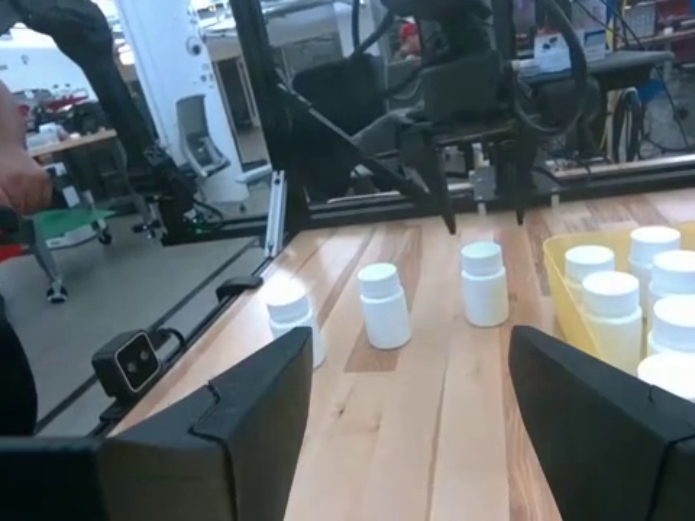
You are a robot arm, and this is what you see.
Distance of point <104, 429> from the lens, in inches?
about 15.9 inches
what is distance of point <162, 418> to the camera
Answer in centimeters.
about 6.4 centimeters
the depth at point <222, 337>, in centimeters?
about 51.7 centimeters
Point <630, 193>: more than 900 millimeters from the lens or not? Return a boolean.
false
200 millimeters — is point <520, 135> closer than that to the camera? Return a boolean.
false
